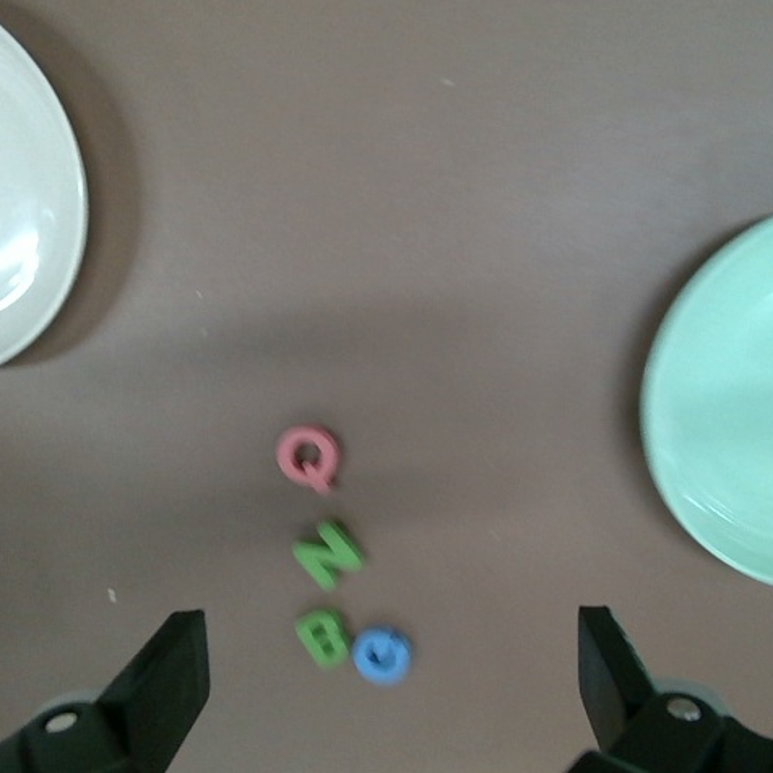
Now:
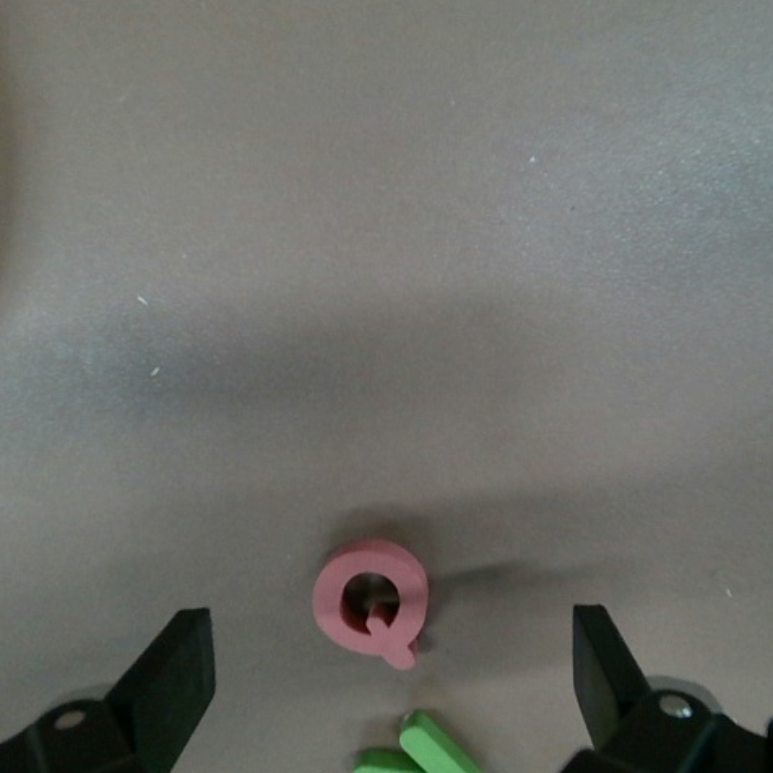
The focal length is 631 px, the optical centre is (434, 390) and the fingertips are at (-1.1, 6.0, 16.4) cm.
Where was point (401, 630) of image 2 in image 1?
[323, 474]
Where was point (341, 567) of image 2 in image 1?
[292, 435]
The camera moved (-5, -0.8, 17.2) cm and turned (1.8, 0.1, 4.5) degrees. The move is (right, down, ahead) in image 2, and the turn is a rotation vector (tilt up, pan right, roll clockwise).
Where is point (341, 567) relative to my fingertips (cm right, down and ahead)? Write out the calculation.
Same point in image 1: (292, 435)
Lens distortion: small
Without the rotation = (292, 435) rotated by (-1.8, -0.1, -4.5) degrees = (295, 466)
Shift in y = 466 - 567 = -101 px
Pixels from centre = 466 - 390 = 76 px
Depth = (focal length * move down - pixels from centre * move ahead) / shift = (631 * (-0.8) - 76 * 17.2) / (-101) = (-504.8 - 1307.2) / (-101) = -1812 / (-101) = 17.9 cm
Right of the camera = (x - centre x) * depth / focal length = (341 - 434) * 17.9 / 631 = -2.6 cm
Down from the camera = (y - centre y) * depth / focal length = (567 - 390) * 17.9 / 631 = 5.0 cm
From the fingertips = (right, down, depth) - fingertips = (-2.6, 5.0, 17.9) - (-1.1, 6.0, 16.4) = (-1.5, -1.0, 1.5) cm
Is that point where the fingertips would close? no
